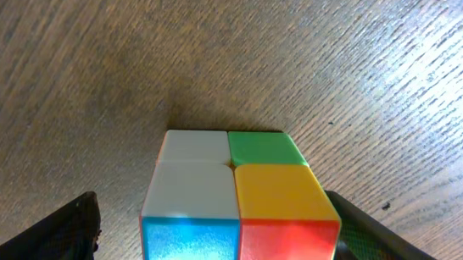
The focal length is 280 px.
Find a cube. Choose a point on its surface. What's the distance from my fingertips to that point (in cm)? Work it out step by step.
Where the fingertips would meet: pixel (201, 207), depth ≈ 9.5 cm
Cube: pixel (258, 146), depth ≈ 9.9 cm
Forward = object depth - fingertip depth = 9.9 - 9.5 = 0.4 cm
Right of the fingertips ≈ 2.0 cm
Down from the fingertips ≈ -2.0 cm
Total distance = sqrt(forward^2 + right^2 + down^2) = sqrt(0.4^2 + 2.0^2 + (-2.0)^2) = 2.9 cm
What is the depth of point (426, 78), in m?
0.103
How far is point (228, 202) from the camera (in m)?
0.071
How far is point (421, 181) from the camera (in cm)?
12.0
